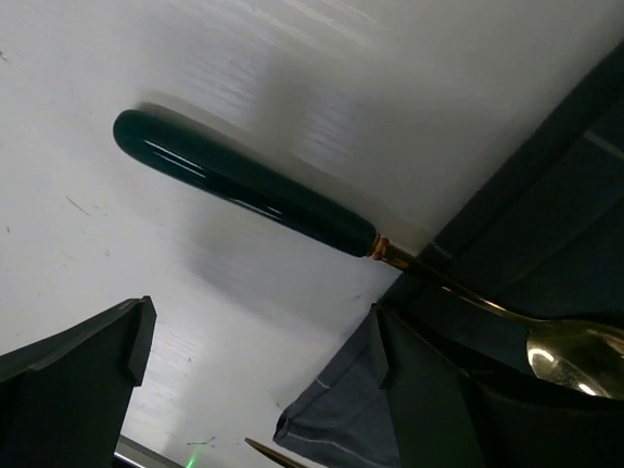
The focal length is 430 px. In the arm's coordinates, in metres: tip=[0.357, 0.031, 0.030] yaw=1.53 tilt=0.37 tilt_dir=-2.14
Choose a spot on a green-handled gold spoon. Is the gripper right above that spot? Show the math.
Green-handled gold spoon: at (244, 198)
Going straight down, the gripper lands at: (274, 282)
Gap right in the image ≈ -0.006 m
Gap up in the image ≈ 0.041 m
Image right, in the arm's axes = (cos(yaw), sin(yaw)) = (cos(1.53), sin(1.53)) = (0.041, 0.999)
Image up, in the arm's axes = (-sin(yaw), cos(yaw)) = (-0.999, 0.041)
Move = gap right × image right + gap up × image up = -0.006 × (0.041, 0.999) + 0.041 × (-0.999, 0.041) = (-0.041, -0.004) m
Goal = tip + move = (0.357, 0.031) + (-0.041, -0.004) = (0.316, 0.027) m
Distance to move = √((-0.041)² + (-0.004)²) = 0.041 m
Lined up (within 0.02 m)? 0.041 ≥ 0.02, so no
